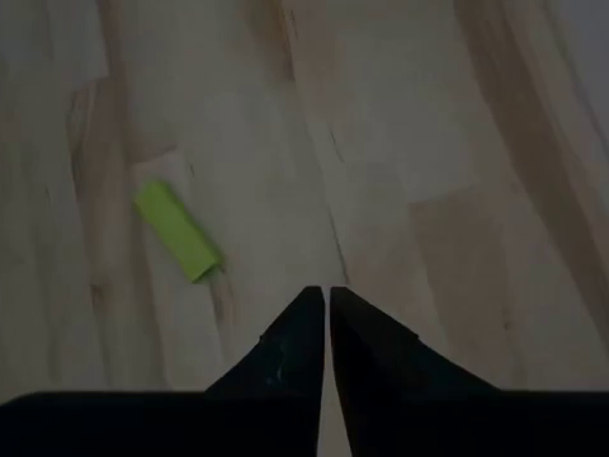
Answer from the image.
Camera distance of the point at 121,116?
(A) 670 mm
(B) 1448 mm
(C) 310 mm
C
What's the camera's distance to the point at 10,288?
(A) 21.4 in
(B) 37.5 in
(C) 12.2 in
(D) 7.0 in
C
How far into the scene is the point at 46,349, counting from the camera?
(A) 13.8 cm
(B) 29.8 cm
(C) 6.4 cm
B
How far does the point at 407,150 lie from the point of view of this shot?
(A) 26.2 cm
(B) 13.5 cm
A
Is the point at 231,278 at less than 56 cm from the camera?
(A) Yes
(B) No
A
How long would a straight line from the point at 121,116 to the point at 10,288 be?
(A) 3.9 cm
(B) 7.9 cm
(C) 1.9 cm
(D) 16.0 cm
D
